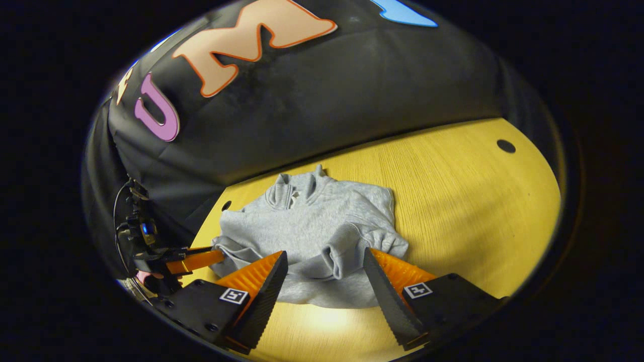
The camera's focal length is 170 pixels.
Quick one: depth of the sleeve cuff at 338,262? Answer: 13.4 cm or so.
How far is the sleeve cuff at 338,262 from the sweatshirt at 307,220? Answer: It's about 12.1 cm.
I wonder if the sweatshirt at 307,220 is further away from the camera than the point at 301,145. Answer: no
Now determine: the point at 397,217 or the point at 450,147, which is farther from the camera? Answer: I'd go with the point at 450,147.
